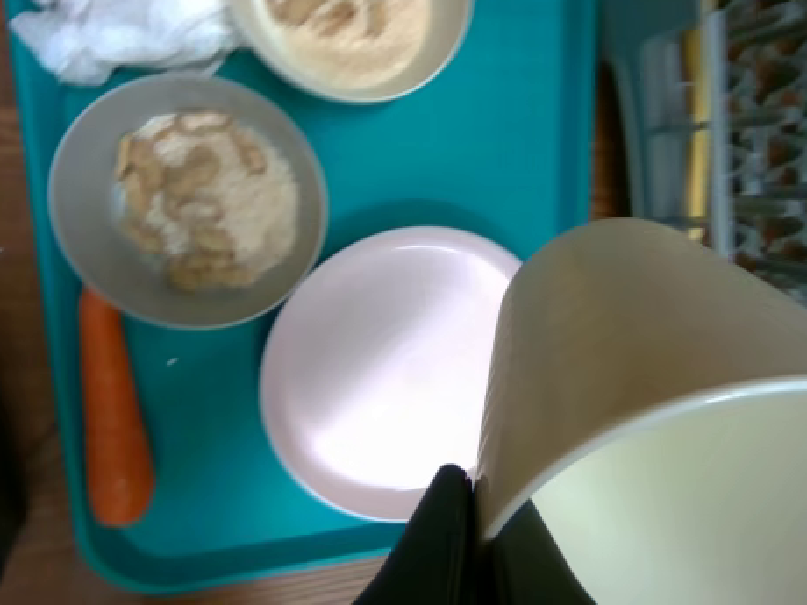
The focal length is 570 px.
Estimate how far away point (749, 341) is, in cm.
7.6
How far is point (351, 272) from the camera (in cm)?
33.0
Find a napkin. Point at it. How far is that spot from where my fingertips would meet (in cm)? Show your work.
Where the fingertips would meet: pixel (471, 492), depth ≈ 9.5 cm
Napkin: pixel (146, 20), depth ≈ 25.8 cm
Ahead = object depth - fingertip depth = 25.8 - 9.5 = 16.3 cm
Right of the fingertips ≈ -15.0 cm
Down from the fingertips ≈ -15.8 cm
Straight-line distance = √(ahead² + right² + down²) = √(16.3² + (-15.0)² + (-15.8)²) = 27.2 cm
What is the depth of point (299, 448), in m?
0.34
